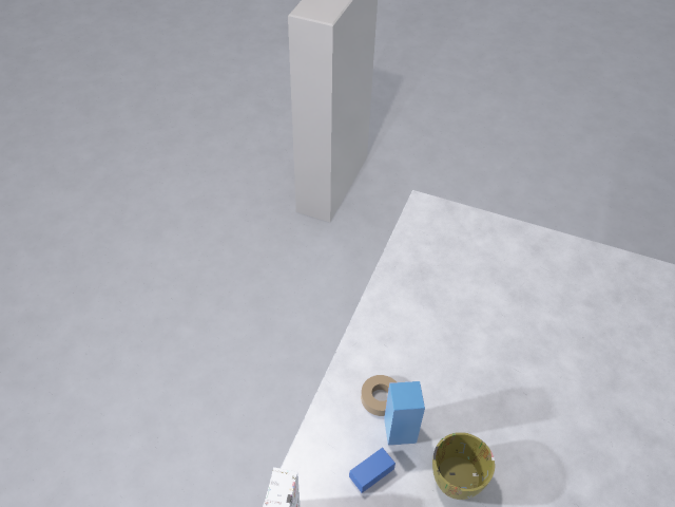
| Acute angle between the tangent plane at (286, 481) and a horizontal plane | 0° |
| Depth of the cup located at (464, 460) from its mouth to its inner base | 2.3 inches |
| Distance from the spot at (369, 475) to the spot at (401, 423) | 3.7 inches |
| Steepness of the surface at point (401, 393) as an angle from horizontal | 0° |
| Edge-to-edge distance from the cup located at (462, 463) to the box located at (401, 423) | 1.4 inches |
